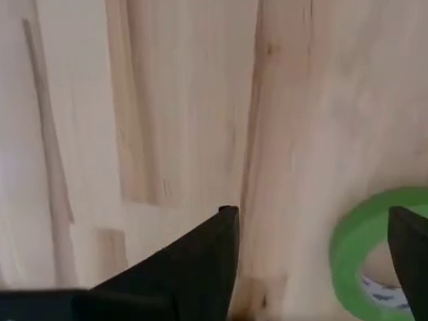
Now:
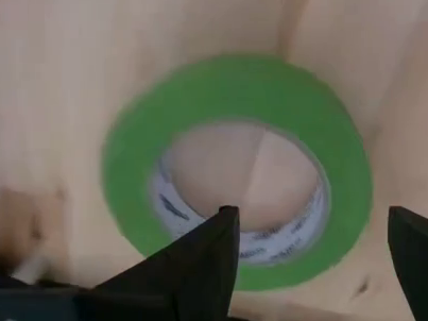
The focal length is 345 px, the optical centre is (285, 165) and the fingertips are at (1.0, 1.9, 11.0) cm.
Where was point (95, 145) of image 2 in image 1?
[310, 246]
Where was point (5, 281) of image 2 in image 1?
out of view
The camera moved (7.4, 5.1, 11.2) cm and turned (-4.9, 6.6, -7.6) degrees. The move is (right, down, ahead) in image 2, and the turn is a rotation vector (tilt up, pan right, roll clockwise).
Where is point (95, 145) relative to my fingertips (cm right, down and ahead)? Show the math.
Same point in image 1: (310, 246)
Lens distortion: small
Corrected for the turn = (310, 246) rotated by (4.9, -6.6, 7.6) degrees = (261, 215)
Disparity in x = 261 - 95 = 166 px
Pixels from centre = 261 - 285 = -24 px
Depth = (focal length * move right - pixels from centre * move ahead) / disparity = (345 * 7.4 - (-24) * 11.2) / 166 = (2553 - (-268.8)) / 166 = 2821.8 / 166 = 17.0 cm
Right of the camera = (x - centre x) * depth / focal length = (95 - 285) * 17.0 / 345 = -9.4 cm
Down from the camera = (y - centre y) * depth / focal length = (145 - 165) * 17.0 / 345 = -1.0 cm
From the fingertips = (right, down, depth) - fingertips = (-9.4, -1.0, 17.0) - (1.0, 1.9, 11.0) = (-10.4, -2.9, 6.0) cm
Between the fingers? no
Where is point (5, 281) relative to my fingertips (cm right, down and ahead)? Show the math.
Same point in image 1: out of view, so can't triangulate
Depth: about 20.0 cm
Right of the camera: about -16.4 cm
Down from the camera: about 6.8 cm
From the fingertips = (right, down, depth) - fingertips = (-16.4, 6.8, 20.0) - (1.0, 1.9, 11.0) = (-17.4, 4.9, 9.0) cm
Between the fingers? no
